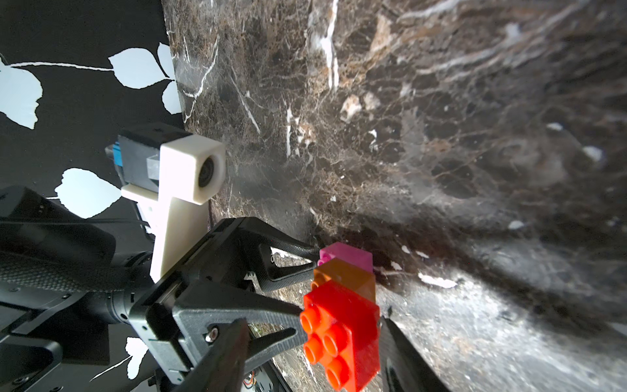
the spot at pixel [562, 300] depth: 80 millimeters
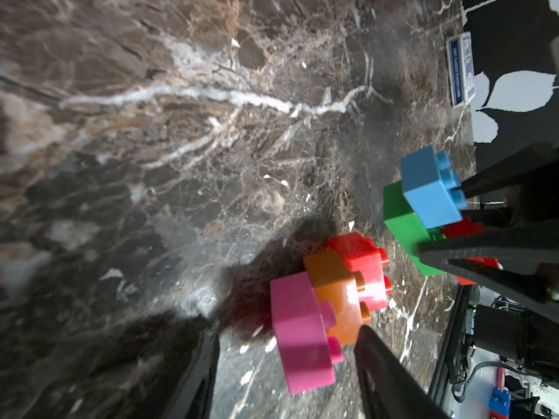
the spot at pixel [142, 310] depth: 83 millimeters
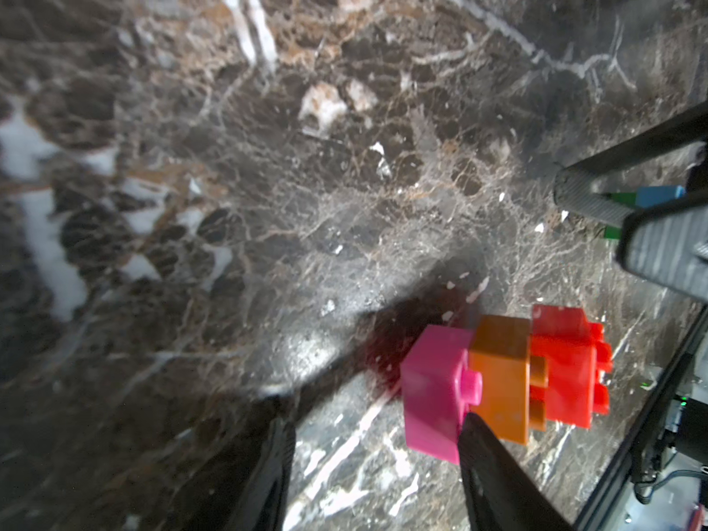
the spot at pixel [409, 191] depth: 112 millimeters
